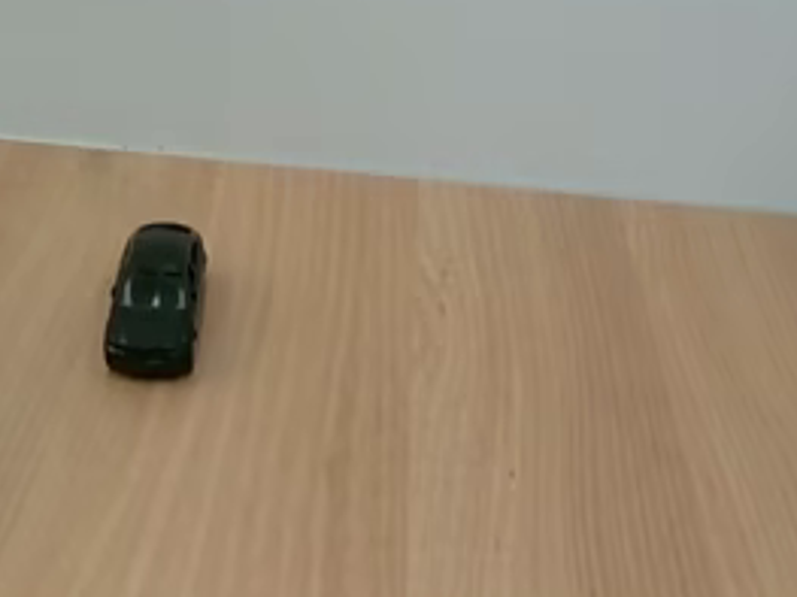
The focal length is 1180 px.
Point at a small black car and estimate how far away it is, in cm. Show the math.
Position in the image: (165, 262)
Endpoints: (114, 293), (201, 308)
Size in the image = sqrt((201 - 114)^2 + (308 - 293)^2) = 88 px
Physical size ≈ 2.8 cm
Distance = focal length * physical size / size in the image = 1180 * 2.8 / 88 = 37.5 cm
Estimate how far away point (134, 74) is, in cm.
46.5
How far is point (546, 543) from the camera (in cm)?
31.7
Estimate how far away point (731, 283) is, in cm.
44.0
